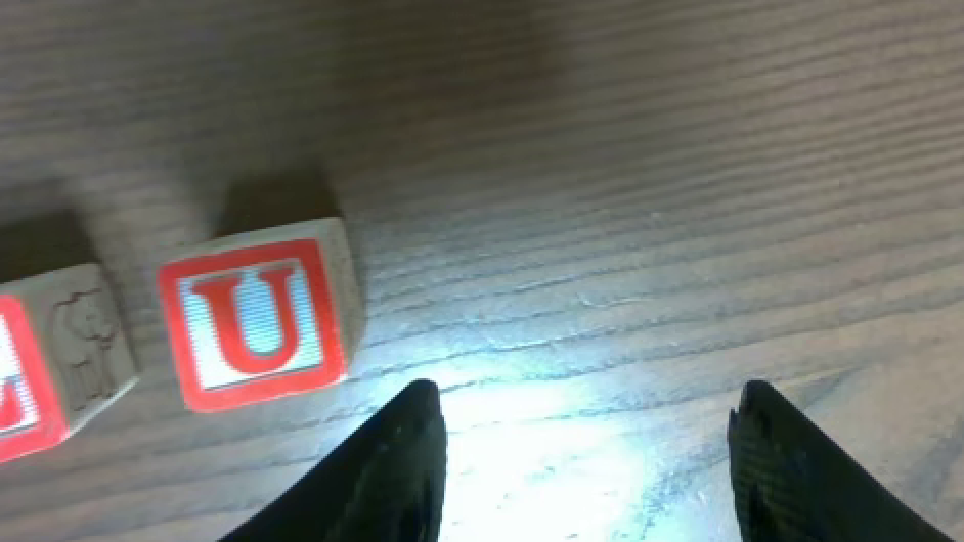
Query: Would the test x > width / 2 evaluate to true for the red-faced cube seen at column 29, row 367? Return JSON.
Result: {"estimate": "no"}
Query: Moving the red-faced cube seen at column 29, row 367 the least distance sideways to touch a side border, which border, left or right, would it touch? Return JSON.
Result: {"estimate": "left"}
